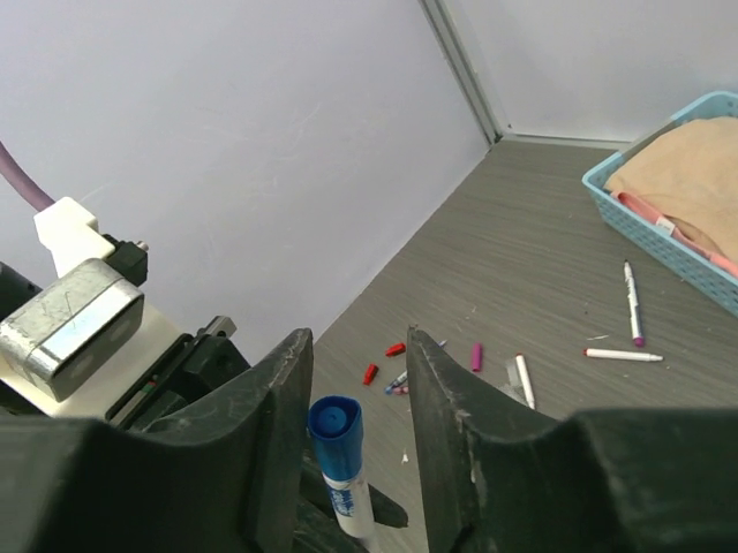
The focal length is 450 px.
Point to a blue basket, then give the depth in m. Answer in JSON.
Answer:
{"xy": [611, 186], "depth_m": 0.607}

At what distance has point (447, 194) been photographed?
3.276 ft

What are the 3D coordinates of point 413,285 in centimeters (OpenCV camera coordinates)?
(9.0, 0.6, 81.2)

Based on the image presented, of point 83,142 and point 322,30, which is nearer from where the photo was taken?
point 83,142

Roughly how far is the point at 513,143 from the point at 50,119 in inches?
31.34

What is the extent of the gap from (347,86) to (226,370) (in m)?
0.714

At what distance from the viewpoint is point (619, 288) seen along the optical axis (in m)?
0.585

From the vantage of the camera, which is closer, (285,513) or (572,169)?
(285,513)

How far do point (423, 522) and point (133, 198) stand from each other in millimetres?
606

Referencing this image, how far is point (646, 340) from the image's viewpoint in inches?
20.70

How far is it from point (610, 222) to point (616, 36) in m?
0.266

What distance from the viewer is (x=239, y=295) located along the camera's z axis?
0.820m

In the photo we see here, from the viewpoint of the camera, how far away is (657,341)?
1.698ft

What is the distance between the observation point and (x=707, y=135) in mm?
564

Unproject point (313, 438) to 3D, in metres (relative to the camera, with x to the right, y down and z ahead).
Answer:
(-0.015, 0.048, 0.137)

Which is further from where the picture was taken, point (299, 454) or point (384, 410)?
point (384, 410)

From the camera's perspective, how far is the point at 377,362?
0.742 meters

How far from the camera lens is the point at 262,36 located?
2.299ft
